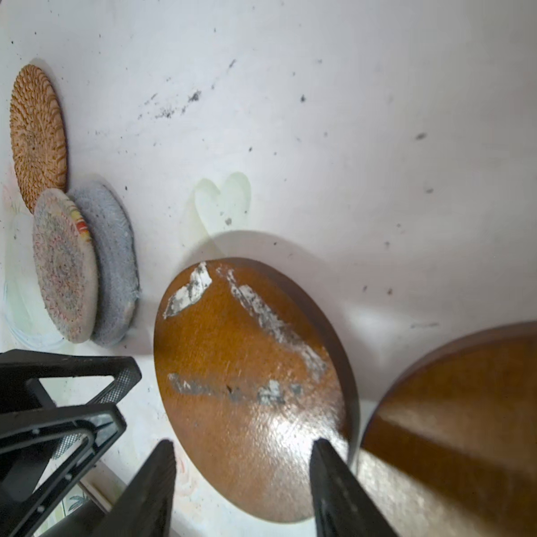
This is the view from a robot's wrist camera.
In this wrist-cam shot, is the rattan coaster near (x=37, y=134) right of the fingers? no
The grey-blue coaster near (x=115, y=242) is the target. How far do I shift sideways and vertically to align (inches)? left by 3.0 in and up by 1.0 in
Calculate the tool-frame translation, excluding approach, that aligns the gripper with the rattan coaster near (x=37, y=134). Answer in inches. left by 6.2 in and up by 3.1 in
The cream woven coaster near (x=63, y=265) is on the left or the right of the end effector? left
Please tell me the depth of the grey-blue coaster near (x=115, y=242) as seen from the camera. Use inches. 7.3 in
